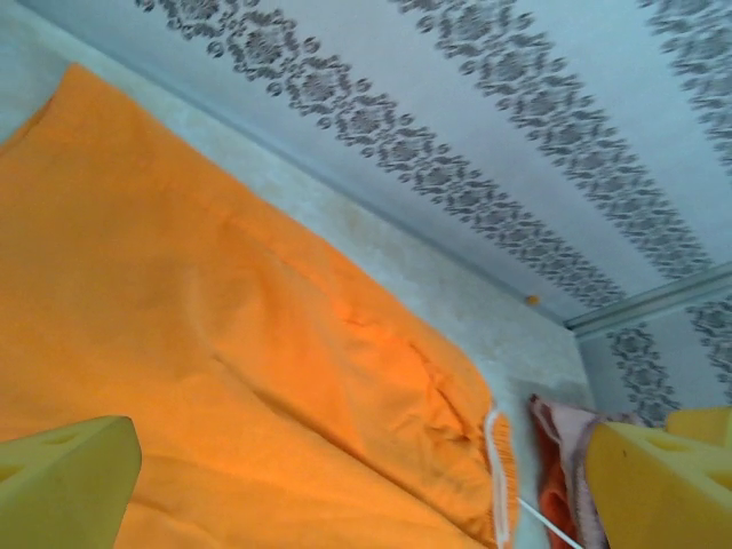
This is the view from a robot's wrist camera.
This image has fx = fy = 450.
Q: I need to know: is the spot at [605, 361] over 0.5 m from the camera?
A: yes
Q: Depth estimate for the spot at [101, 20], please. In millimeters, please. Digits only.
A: 347
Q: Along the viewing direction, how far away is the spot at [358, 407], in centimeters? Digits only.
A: 36.4
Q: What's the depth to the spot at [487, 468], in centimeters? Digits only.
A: 43.0
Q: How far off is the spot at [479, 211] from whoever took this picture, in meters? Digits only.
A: 0.580
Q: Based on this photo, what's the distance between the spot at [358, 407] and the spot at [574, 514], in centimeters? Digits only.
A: 30.5
